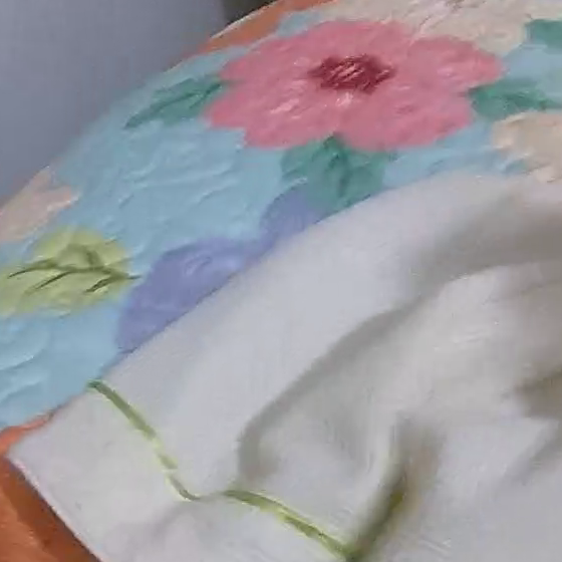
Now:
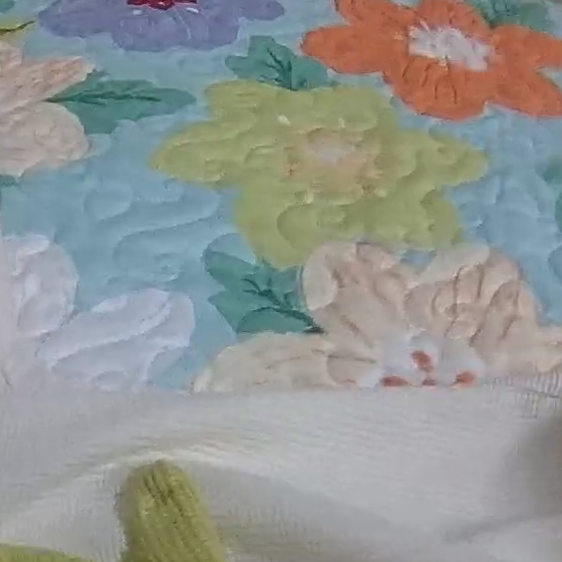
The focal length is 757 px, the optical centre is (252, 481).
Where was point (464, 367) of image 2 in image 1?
out of view
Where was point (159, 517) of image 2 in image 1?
out of view
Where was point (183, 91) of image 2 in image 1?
out of view
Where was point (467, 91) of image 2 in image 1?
out of view
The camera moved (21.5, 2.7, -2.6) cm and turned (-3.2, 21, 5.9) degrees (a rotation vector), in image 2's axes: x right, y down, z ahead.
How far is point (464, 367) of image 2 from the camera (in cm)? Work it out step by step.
In image 1: out of view, so can't triangulate
Depth by eye ≈ 25.9 cm
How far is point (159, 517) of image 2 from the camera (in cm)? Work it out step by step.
In image 1: out of view, so can't triangulate
Depth by eye ≈ 20.3 cm
